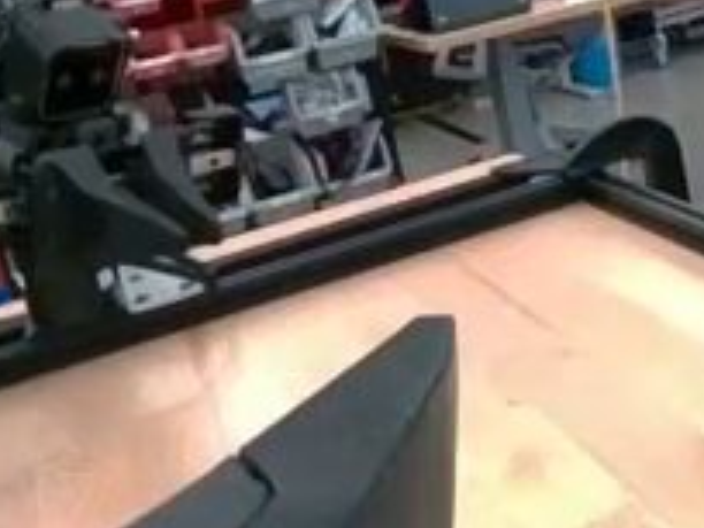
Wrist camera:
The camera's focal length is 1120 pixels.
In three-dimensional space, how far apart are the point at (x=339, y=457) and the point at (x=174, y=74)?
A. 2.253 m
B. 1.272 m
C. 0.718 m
A.
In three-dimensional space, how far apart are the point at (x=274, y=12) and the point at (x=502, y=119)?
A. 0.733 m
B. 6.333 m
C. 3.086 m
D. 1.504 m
A.
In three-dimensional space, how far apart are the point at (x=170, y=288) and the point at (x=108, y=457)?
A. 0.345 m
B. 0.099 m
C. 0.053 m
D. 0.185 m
D.
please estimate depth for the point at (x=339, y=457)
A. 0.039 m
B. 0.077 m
B.
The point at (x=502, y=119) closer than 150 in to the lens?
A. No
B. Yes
B.
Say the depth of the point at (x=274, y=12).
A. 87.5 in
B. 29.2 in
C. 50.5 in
A.
